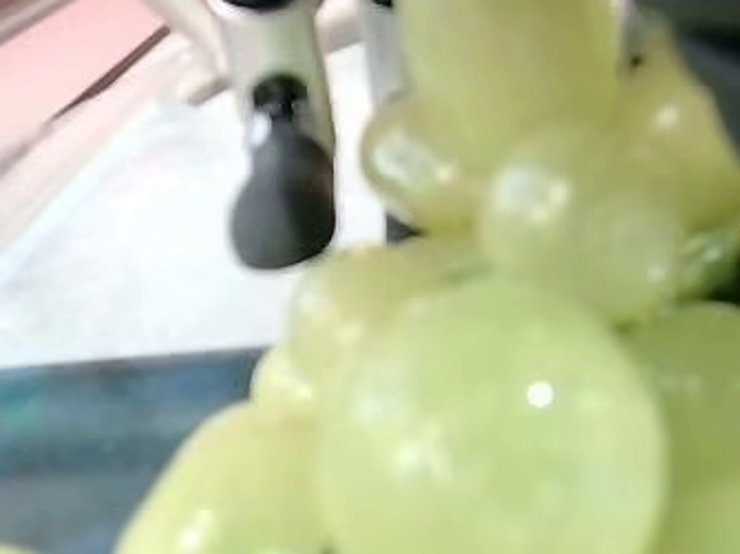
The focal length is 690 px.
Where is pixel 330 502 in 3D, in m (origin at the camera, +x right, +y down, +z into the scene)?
(-0.004, 0.022, 0.067)

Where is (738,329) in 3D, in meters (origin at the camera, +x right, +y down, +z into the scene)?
(0.040, 0.006, 0.070)

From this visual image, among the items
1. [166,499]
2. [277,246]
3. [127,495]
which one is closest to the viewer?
[166,499]

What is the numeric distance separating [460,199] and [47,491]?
123 millimetres

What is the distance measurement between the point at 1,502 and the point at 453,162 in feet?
0.445

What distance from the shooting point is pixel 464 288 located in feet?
0.233

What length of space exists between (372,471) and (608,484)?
21 mm

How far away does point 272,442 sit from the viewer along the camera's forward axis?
0.080m

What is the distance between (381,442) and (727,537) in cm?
3.4

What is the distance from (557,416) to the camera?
2.30 inches

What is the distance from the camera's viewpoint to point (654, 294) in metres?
0.068

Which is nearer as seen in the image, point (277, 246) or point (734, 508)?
point (734, 508)

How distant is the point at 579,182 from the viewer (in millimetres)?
65

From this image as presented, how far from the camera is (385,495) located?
0.062 m

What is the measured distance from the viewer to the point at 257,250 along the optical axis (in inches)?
4.45

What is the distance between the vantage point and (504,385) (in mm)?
60

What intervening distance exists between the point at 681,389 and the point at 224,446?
51 mm

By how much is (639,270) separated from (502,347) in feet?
0.054

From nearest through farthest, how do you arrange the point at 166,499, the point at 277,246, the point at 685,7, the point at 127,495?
the point at 685,7, the point at 166,499, the point at 277,246, the point at 127,495

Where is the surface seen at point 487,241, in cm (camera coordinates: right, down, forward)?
(1.3, -0.4, 7.5)

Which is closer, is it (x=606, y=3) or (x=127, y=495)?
(x=606, y=3)

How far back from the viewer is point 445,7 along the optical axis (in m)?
0.068

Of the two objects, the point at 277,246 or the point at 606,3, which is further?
the point at 277,246
